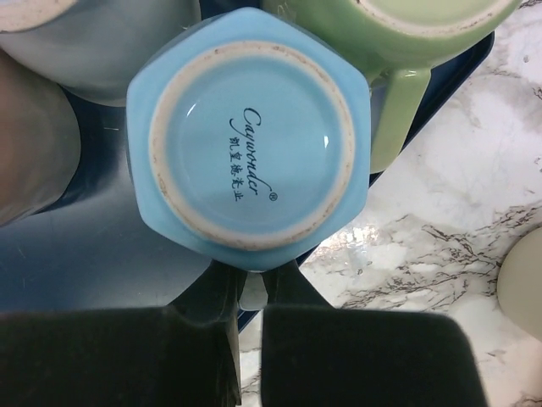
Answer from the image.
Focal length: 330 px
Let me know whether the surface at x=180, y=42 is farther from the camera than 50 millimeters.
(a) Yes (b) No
a
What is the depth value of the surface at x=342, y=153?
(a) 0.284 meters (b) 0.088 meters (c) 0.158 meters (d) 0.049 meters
b
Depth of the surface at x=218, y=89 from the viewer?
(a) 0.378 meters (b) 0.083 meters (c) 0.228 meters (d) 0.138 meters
b
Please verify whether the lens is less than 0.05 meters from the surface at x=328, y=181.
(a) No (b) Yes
a
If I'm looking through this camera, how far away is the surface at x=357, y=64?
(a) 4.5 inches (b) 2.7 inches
a
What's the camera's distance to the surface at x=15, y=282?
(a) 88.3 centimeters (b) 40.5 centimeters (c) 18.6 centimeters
c
